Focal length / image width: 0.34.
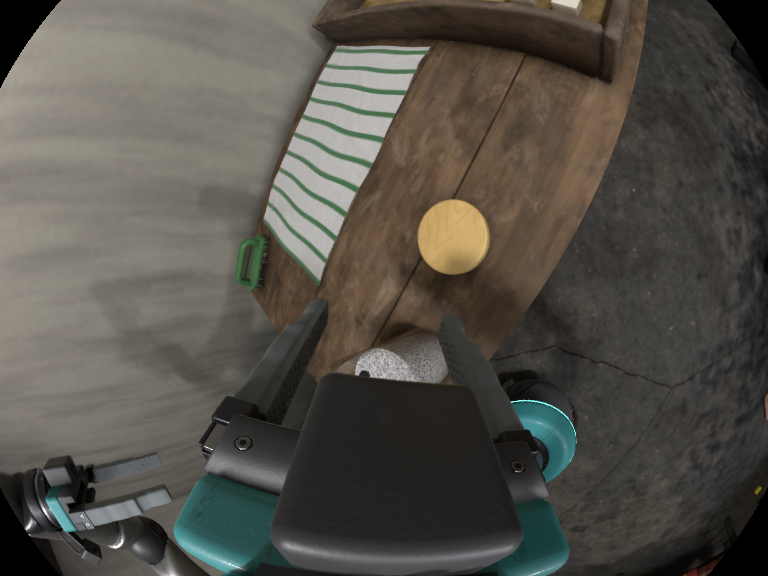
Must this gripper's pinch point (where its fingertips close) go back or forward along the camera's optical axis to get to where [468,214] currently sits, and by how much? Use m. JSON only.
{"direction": "forward", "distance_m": 0.142}

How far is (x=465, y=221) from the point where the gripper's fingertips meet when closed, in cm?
20.6

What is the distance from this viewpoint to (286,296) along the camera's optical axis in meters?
0.60

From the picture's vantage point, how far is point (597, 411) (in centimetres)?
75.9

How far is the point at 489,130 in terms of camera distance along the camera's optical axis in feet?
0.98

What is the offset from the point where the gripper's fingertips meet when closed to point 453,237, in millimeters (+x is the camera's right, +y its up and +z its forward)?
(89, 85, 157)

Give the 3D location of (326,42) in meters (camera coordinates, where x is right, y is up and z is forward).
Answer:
(-0.152, 0.649, 0.460)

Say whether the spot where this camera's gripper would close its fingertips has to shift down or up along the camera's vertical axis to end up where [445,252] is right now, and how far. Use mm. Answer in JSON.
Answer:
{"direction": "up", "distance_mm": 67}

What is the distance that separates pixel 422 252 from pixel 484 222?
0.10 m

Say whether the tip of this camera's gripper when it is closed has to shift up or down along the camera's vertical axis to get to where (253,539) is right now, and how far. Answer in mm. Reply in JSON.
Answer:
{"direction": "down", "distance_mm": 24}

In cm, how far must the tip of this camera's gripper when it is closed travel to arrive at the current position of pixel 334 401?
12.7

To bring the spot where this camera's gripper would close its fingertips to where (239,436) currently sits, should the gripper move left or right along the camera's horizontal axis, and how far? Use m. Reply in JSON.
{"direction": "left", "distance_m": 0.035}

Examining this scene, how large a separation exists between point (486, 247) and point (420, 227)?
96 mm

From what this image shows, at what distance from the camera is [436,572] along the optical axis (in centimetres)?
1.9

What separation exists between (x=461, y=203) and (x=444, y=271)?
0.09 m

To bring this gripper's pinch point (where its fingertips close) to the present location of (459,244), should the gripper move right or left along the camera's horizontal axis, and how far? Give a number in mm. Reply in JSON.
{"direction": "right", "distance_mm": 96}

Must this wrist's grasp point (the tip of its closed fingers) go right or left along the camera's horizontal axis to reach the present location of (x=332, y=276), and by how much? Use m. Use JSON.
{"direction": "left", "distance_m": 0.100}

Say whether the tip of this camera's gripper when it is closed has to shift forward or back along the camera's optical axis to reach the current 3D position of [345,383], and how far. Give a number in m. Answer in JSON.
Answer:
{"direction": "back", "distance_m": 0.122}

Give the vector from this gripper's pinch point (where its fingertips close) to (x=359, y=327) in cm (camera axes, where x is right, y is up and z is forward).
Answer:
(-4.5, -5.2, 30.1)

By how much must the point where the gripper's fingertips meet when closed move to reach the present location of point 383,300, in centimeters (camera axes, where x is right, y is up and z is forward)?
(-0.1, -0.1, 26.4)
